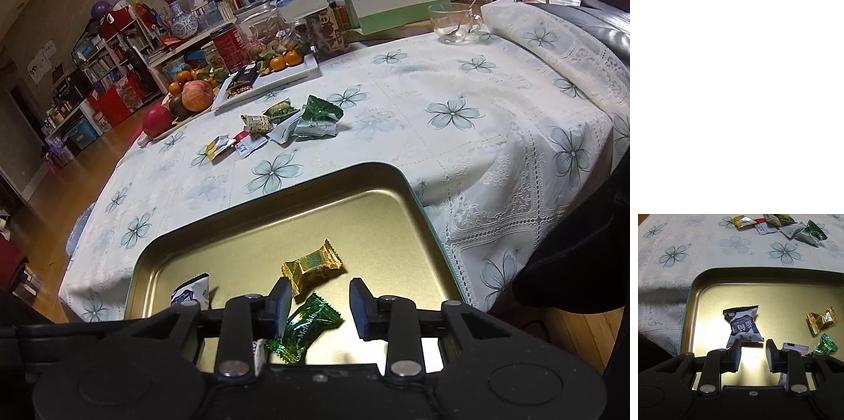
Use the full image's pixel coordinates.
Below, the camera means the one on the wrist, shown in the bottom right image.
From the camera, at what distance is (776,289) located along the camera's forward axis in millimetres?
254

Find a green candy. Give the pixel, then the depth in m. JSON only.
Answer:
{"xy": [825, 344], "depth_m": 0.197}

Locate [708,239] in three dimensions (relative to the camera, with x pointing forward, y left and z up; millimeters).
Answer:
(332, 82, 184)

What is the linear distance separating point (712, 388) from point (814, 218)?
1.771 ft

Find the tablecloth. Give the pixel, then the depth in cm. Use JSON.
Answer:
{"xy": [690, 254], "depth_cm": 30.9}

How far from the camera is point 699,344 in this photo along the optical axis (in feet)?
0.713

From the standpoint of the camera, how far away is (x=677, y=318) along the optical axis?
0.304 meters

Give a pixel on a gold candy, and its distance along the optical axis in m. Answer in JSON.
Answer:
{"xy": [821, 320], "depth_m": 0.209}

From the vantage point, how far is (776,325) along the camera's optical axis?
22.8 centimetres

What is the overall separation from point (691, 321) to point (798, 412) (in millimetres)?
203

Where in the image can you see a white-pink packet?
[802, 348]

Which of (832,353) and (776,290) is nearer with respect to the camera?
(832,353)

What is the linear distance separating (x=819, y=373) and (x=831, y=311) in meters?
0.177

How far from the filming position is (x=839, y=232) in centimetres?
35.9

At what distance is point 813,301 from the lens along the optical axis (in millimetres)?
243

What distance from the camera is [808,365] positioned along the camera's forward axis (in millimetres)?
93

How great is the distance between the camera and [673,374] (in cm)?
7.0

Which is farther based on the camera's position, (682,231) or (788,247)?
(682,231)

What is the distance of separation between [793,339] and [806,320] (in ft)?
0.134

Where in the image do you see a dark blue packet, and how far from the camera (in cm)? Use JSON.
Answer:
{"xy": [743, 326], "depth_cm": 20.0}

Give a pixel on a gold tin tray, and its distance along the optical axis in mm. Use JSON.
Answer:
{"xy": [783, 294], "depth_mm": 250}

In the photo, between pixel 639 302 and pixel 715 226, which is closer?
pixel 639 302

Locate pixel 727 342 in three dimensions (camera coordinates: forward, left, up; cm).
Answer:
(21.9, 2.0, -3.7)
